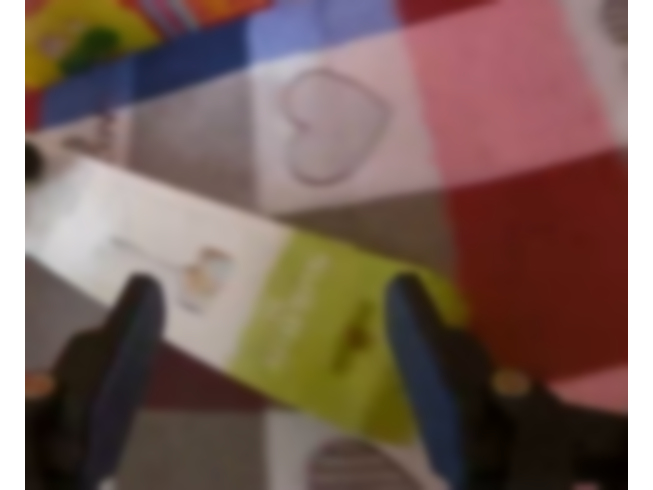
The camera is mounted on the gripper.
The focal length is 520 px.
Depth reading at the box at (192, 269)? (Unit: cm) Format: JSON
{"estimate_cm": 16.7}
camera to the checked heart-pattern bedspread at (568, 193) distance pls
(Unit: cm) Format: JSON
{"estimate_cm": 17.4}
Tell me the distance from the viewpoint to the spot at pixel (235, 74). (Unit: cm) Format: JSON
{"estimate_cm": 23.8}
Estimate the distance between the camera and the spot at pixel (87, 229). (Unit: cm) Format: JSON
{"estimate_cm": 19.3}
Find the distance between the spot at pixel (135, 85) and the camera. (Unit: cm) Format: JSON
{"estimate_cm": 25.9}
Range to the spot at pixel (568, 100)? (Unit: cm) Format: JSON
{"estimate_cm": 18.2}
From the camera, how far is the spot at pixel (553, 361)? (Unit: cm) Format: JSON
{"estimate_cm": 16.1}
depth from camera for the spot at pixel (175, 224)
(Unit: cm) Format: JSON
{"estimate_cm": 17.5}
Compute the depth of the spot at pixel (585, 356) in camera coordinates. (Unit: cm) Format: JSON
{"estimate_cm": 15.8}
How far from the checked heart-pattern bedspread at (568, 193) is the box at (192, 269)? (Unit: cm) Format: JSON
{"estimate_cm": 13.5}
